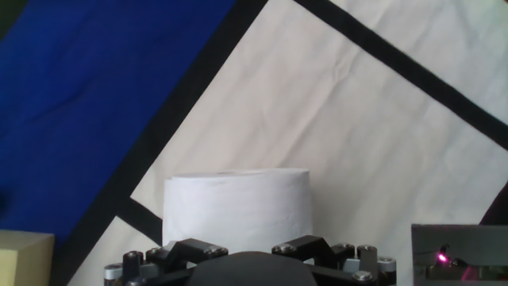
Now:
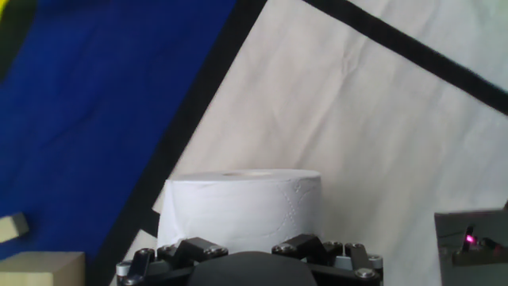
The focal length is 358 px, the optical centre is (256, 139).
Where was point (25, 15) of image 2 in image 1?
out of view
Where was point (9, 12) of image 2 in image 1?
out of view
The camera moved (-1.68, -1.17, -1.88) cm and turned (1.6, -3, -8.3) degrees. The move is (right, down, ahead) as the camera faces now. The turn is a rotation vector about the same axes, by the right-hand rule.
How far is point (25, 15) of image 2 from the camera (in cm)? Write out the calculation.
Match in image 1: out of view, so can't triangulate
Estimated depth ~ 36.6 cm
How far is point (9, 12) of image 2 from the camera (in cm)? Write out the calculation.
Match in image 1: out of view, so can't triangulate
Estimated depth ~ 36.6 cm
